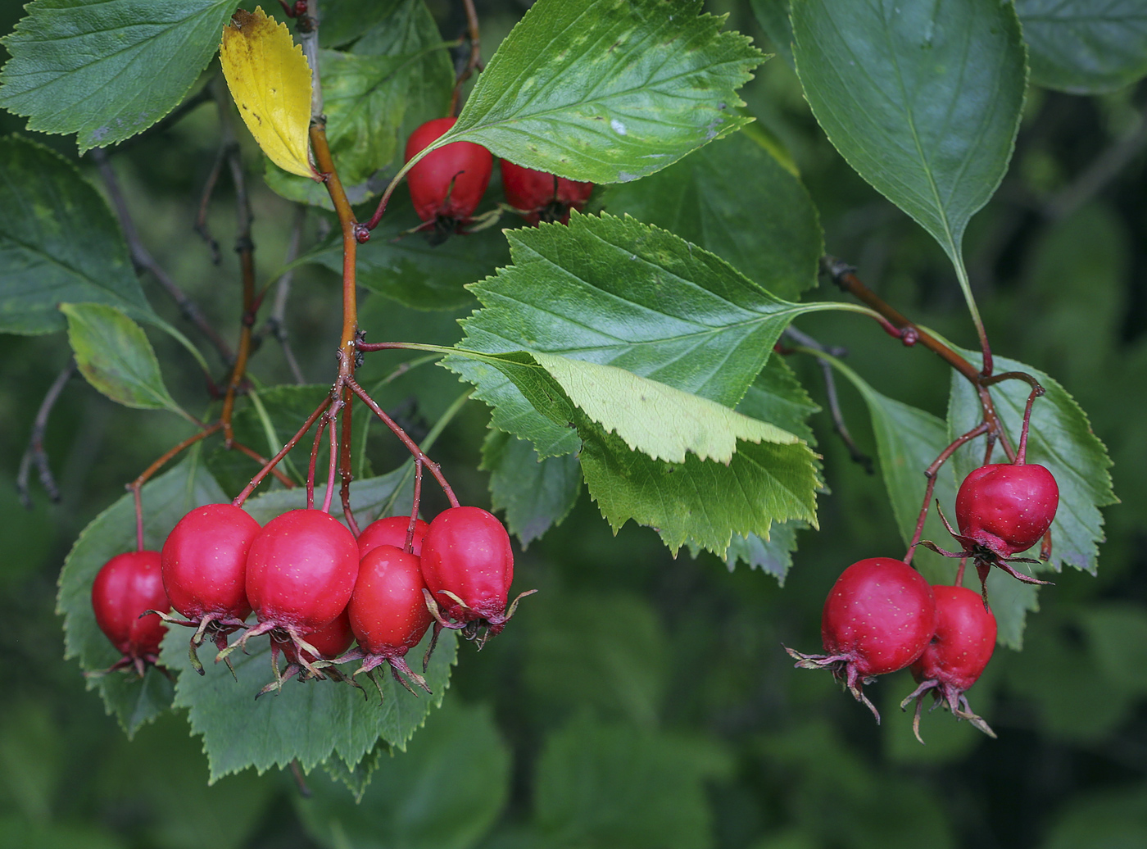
**Next: overall length of the yellow leaf at (269,86).
A: 21 millimeters
B: 46 millimeters
C: 217 millimeters
D: 100 millimeters**
A

**How far off is the green leaf at (619,315) from the cluster of red berries at (309,587)?
A: 78 millimeters
B: 52 millimeters**
B

**Could you estimate how far the glossy red fruit at (873,623) is from the camera?
A: 34 millimeters
B: 17 millimeters
C: 69 millimeters
D: 140 millimeters**
D

